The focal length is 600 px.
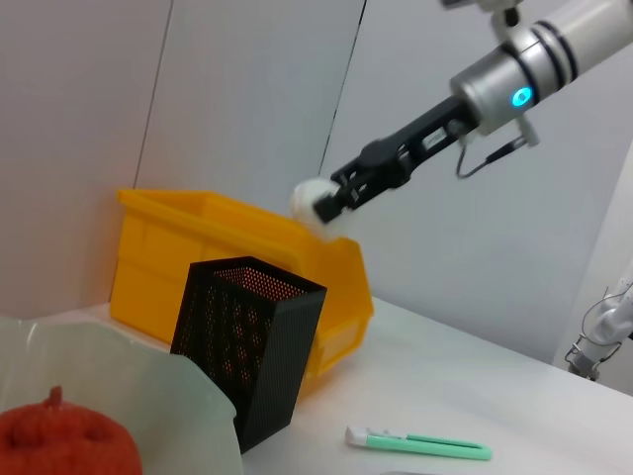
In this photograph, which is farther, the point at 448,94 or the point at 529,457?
the point at 448,94

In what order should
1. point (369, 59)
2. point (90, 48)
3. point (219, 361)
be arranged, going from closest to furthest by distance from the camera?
1. point (219, 361)
2. point (90, 48)
3. point (369, 59)

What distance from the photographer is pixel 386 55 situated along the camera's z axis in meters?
0.885

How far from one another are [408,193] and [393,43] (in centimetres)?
21.9

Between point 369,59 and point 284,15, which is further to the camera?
point 369,59

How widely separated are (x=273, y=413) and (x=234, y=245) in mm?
138

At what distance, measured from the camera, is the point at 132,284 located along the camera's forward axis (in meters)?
0.538

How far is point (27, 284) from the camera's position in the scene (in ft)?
1.622

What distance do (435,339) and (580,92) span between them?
0.378 m

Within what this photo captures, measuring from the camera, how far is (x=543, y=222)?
0.834 m

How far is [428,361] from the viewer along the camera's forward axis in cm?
68.6

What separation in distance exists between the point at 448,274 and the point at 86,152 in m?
0.561

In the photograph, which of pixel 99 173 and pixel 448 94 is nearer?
pixel 99 173

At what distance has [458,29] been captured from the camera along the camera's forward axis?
84.6cm

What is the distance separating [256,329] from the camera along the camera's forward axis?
0.383 metres

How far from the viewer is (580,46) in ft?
1.512

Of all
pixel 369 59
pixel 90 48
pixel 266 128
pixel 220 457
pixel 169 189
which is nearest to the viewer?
pixel 220 457

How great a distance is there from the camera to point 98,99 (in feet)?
1.633

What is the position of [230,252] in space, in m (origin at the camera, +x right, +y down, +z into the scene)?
(-0.065, 0.010, 0.491)

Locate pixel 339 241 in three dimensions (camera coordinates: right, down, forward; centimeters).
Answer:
(2.9, 0.1, 59.0)

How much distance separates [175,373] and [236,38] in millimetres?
401

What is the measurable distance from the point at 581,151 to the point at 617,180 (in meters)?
0.059

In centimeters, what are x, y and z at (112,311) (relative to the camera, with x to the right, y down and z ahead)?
(-18.1, 6.5, 55.3)
